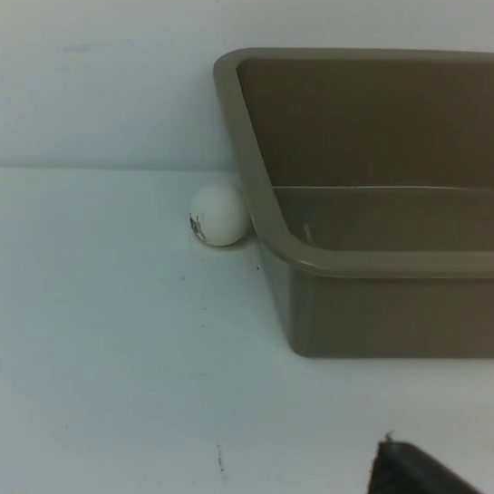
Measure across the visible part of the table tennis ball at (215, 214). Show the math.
Actual span ≈ 4.1 cm
Edge pixels: (204, 186), (229, 246)
Span in the image = √((229 - 204)² + (246 - 186)²) = 65 px
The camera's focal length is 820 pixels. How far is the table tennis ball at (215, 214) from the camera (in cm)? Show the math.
Depth = focal length · actual span / span in the image = 820 · 4.1 / 65 = 51.7 cm
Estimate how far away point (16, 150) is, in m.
0.581
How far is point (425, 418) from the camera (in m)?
0.426
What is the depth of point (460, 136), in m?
0.568
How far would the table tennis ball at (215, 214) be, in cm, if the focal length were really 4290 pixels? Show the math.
Depth = focal length · actual span / span in the image = 4290 · 4.1 / 65 = 270.6 cm
